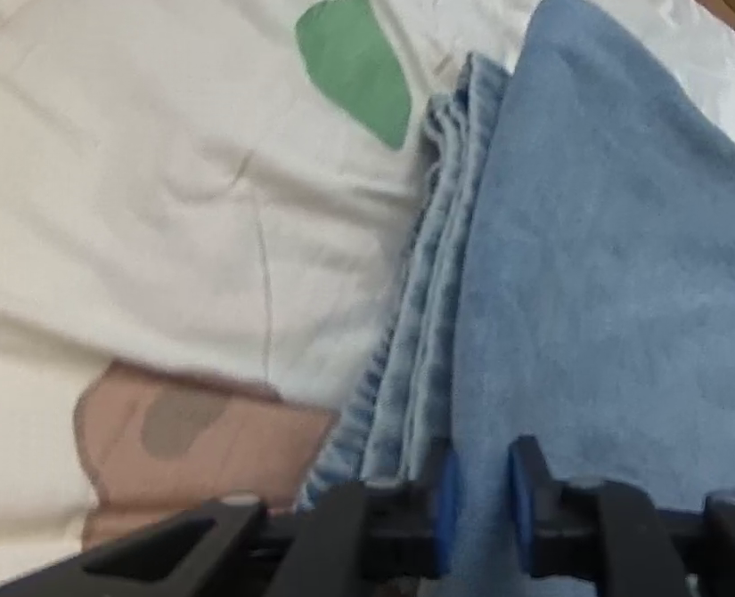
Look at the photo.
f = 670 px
### what is distance of the point at (379,202) to the camera
approx. 26.1 cm

### distance from camera to the cream bedspread at (69,167)?
approx. 22.0 cm

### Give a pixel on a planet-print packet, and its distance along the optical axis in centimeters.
no planet-print packet in this image

### distance from the point at (250,456) to the point at (44,101)?
approx. 15.2 cm

